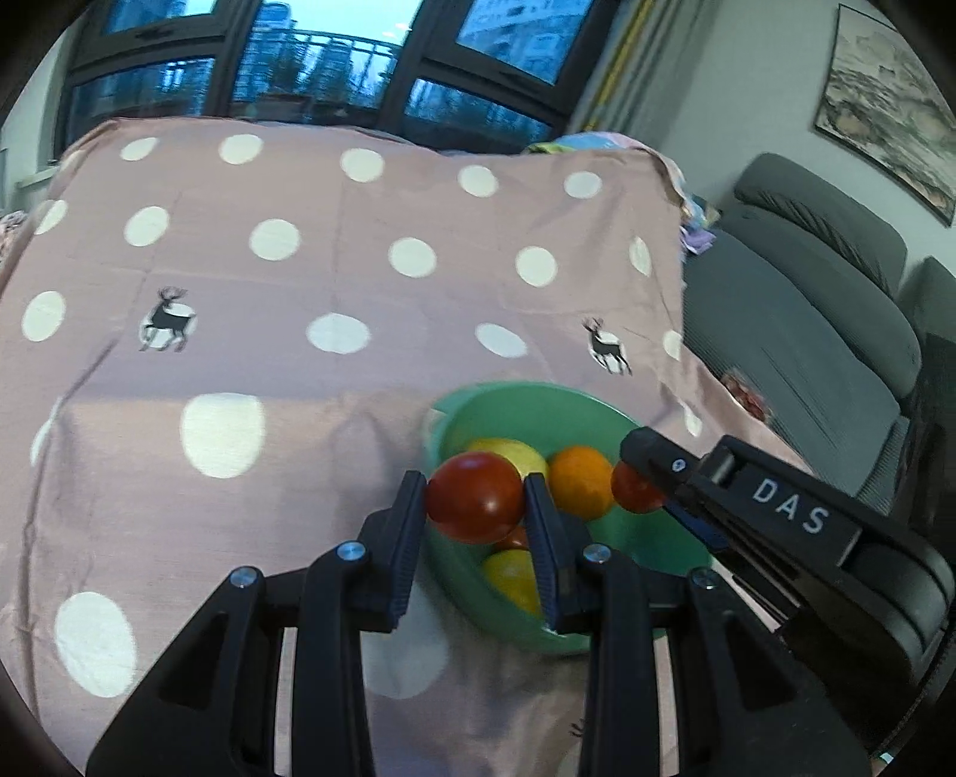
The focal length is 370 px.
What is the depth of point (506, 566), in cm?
18.3
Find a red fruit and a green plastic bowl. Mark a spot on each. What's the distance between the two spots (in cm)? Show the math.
Red fruit: pixel (476, 495), depth ≈ 10.8 cm
Green plastic bowl: pixel (549, 416), depth ≈ 28.7 cm
Offset in the image plane ≈ 5.8 cm
Depth offset = 28.7 - 10.8 = 17.9 cm
Distance = √(offset in the image plane² + depth offset²) = √(5.8² + 17.9²) = 18.8 cm
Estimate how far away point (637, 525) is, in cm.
26.9
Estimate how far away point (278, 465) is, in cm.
22.1
